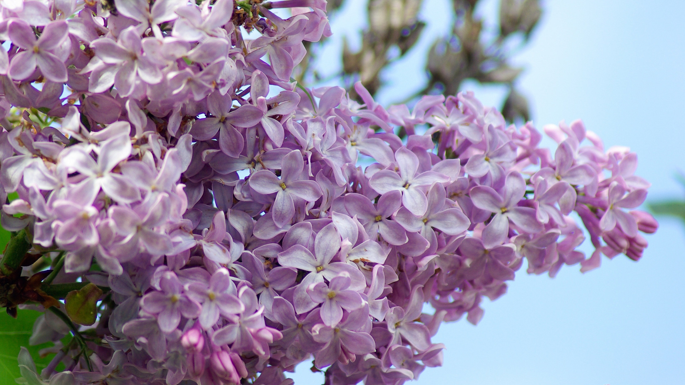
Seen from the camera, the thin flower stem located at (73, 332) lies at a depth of 25.7 cm.
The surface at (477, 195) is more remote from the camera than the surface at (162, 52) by 4.8 cm.
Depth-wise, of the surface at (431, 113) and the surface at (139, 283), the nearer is the surface at (139, 283).
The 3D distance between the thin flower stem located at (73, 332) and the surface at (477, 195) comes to 11.1 cm.
